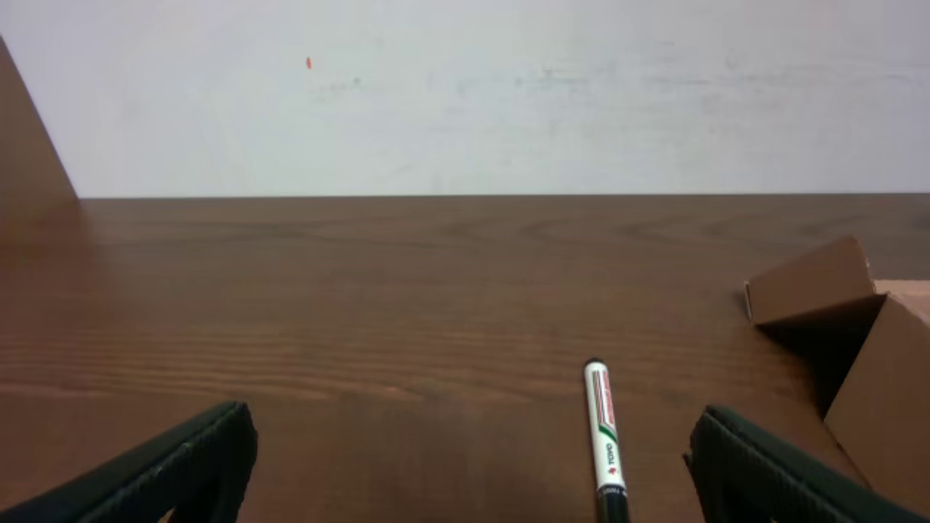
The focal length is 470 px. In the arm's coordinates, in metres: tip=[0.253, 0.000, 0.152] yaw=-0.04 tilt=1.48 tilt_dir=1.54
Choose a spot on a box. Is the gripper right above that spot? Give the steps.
Box: pixel (818, 292)
Going straight down, the gripper lands: below the image
Error right in the image ≈ 0.223 m
Error up in the image ≈ 0.184 m
Image right, in the arm's axes = (cos(yaw), sin(yaw)) = (cos(-0.04), sin(-0.04)) = (0.999, -0.040)
Image up, in the arm's axes = (-sin(yaw), cos(yaw)) = (0.040, 0.999)
Move = error right × image right + error up × image up = 0.223 × (0.999, -0.040) + 0.184 × (0.040, 0.999) = (0.230, 0.175) m
New position = tip + move = (0.253, 0.000) + (0.230, 0.175) = (0.483, 0.175) m
Distance to move = √(0.230² + 0.175²) = 0.289 m
Lined up (within 0.02 m)? 0.289 ≥ 0.02, so no
